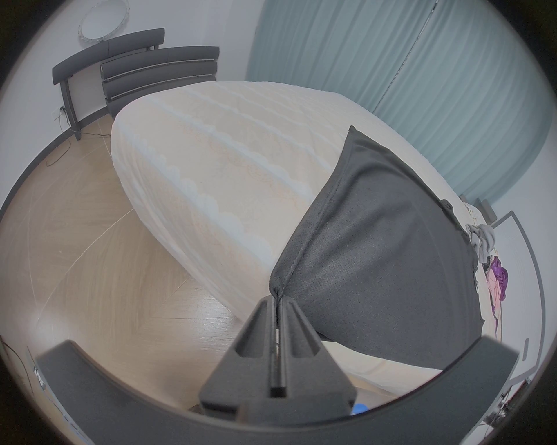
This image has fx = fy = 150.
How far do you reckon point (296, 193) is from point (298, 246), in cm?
About 5.9 cm.
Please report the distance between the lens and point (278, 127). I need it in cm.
About 21.8 cm.
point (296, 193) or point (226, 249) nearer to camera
Point (226, 249).
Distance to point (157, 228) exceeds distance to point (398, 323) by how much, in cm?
About 12.6 cm.
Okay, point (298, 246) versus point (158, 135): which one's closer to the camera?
Point (298, 246).
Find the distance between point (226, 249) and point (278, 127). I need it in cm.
About 20.5 cm.
